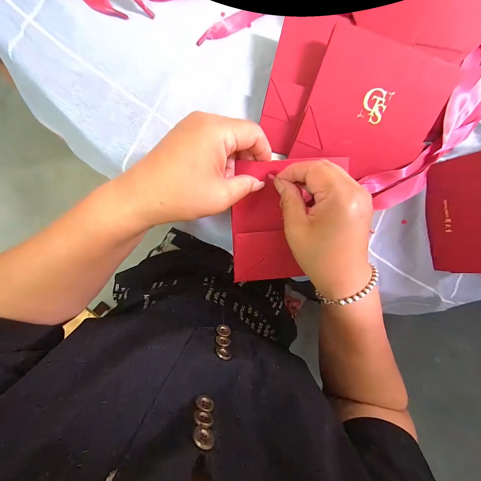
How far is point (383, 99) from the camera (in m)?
0.226
